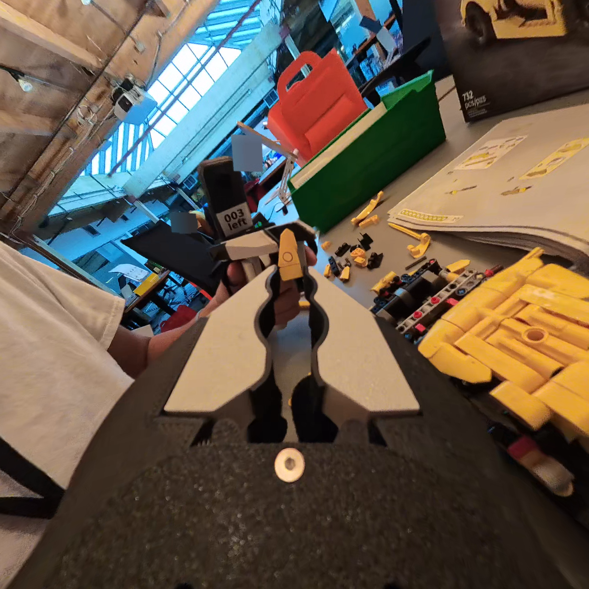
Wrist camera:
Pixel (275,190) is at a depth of 150.0cm.
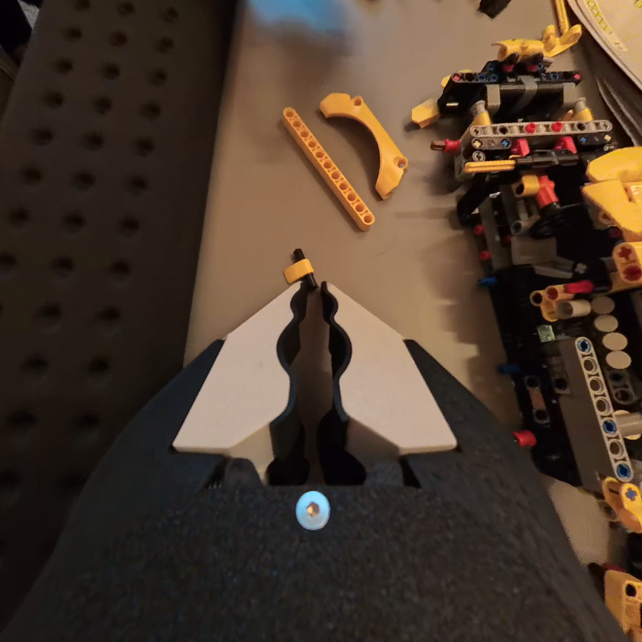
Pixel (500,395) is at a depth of 15.4cm.
